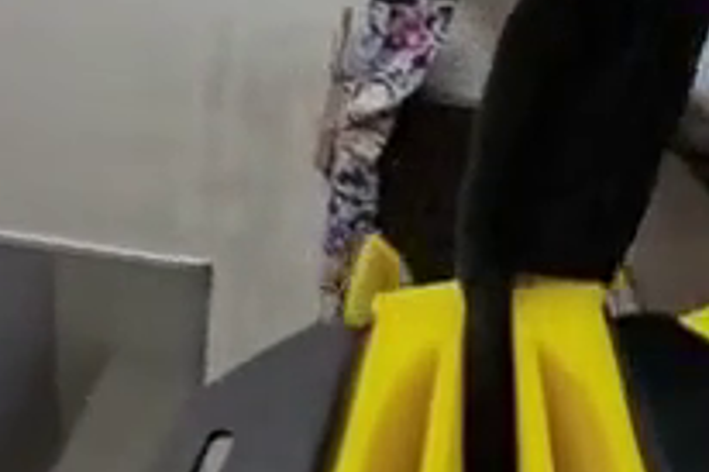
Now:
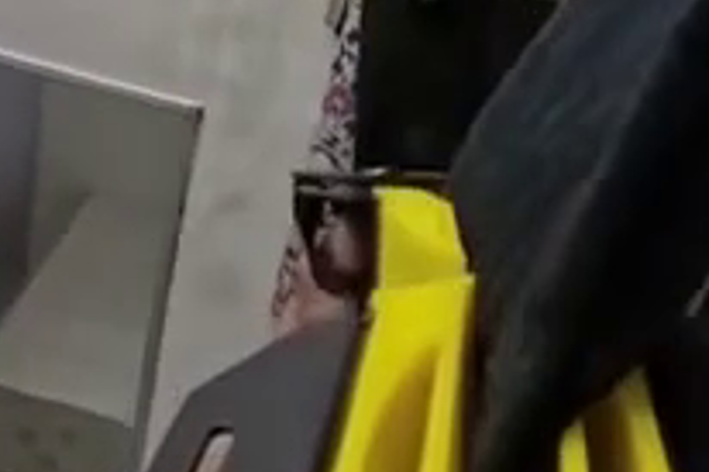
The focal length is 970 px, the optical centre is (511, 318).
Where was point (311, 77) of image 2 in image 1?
[309, 222]
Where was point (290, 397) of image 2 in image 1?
on the gripper
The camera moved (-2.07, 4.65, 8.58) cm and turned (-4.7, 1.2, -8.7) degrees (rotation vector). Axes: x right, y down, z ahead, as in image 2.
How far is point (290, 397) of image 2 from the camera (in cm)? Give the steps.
Match in image 1: it moves with the camera, so can't triangulate
Depth by eye ≈ 9.8 cm
